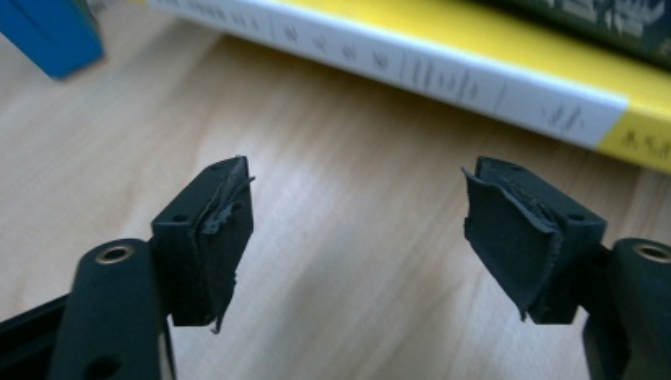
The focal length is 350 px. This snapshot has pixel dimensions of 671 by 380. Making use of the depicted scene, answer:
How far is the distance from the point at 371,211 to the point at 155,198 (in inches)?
3.41

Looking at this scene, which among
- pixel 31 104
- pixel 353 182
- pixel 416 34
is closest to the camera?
pixel 416 34

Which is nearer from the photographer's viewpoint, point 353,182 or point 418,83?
point 418,83

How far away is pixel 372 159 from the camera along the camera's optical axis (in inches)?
5.58

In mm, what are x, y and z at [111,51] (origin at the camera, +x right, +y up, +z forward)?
(-119, 74, 186)

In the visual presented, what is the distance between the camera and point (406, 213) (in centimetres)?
13.0

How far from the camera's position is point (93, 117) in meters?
0.165

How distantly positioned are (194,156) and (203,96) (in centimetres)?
3.4

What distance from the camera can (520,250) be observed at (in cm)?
7.7

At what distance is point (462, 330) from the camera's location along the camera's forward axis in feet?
0.362

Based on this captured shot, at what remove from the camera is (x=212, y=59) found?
0.177 m

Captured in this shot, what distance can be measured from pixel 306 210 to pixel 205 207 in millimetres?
61

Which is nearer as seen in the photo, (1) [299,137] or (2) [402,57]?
(2) [402,57]

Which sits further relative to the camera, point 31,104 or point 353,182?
point 31,104

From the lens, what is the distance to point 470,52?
0.307 feet

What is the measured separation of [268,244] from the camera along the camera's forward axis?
12.8 cm

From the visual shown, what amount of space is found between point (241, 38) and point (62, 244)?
0.124 m

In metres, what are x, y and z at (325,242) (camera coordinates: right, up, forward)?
(-0.003, -0.019, 0.127)

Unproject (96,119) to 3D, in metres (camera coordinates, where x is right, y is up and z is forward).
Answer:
(-0.112, 0.033, 0.164)

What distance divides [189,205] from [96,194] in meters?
0.097

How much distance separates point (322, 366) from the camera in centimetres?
10.9

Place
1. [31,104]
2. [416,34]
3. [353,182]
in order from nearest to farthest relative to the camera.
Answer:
1. [416,34]
2. [353,182]
3. [31,104]

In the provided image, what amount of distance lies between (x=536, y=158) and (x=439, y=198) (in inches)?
1.70
